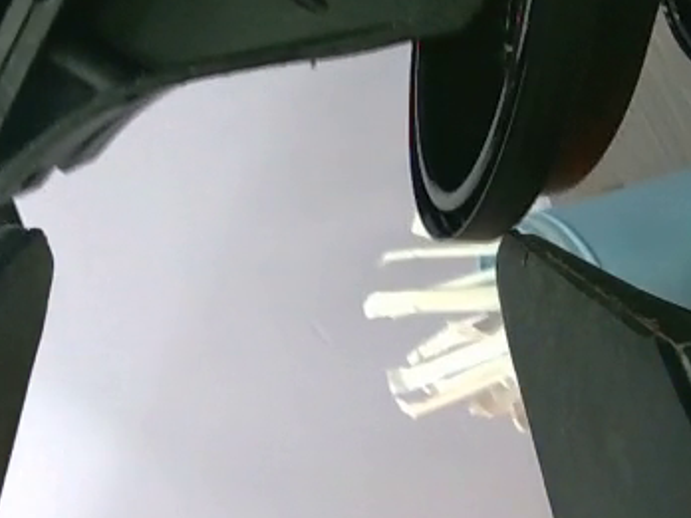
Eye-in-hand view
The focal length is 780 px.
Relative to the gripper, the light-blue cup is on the right.
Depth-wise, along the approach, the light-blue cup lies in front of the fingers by 0.131 m.
